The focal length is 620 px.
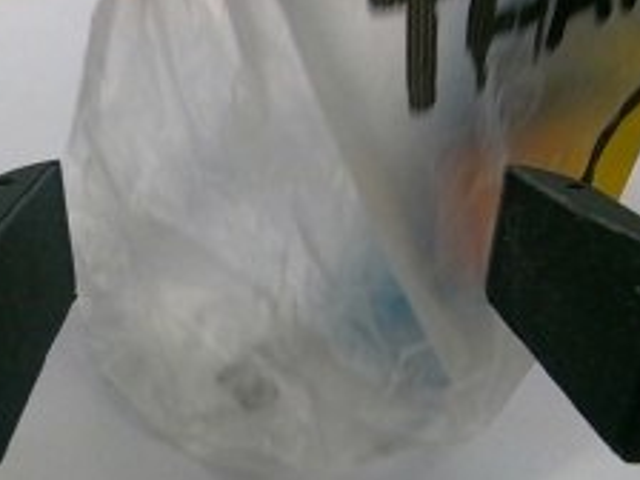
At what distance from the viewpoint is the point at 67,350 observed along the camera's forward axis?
0.245 metres

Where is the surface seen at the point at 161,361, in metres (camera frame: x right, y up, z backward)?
(-0.062, -0.047, -0.236)

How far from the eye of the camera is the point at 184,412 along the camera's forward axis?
231 mm

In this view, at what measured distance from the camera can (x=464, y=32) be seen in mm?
128

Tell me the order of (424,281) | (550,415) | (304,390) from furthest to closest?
(550,415), (304,390), (424,281)

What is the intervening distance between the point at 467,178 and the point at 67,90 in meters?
0.287

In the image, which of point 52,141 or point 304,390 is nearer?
point 304,390

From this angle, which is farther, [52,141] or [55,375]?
[52,141]

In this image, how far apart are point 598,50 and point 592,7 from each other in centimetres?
1.2

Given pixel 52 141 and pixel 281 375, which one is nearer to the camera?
pixel 281 375

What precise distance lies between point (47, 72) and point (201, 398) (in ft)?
0.793

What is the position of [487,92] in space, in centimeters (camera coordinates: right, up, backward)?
(3.5, 3.2, -13.8)

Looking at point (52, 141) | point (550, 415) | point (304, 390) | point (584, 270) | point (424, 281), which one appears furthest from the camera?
point (52, 141)

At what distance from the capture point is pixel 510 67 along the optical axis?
13.8cm

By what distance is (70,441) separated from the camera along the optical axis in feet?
0.727

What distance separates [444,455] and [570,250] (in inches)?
6.70

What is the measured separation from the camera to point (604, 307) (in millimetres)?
90

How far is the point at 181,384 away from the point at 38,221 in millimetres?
155

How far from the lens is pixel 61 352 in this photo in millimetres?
244

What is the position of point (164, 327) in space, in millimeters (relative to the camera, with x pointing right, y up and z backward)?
(-61, -34, -239)

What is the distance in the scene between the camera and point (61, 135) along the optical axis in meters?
0.327

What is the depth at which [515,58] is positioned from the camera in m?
0.137
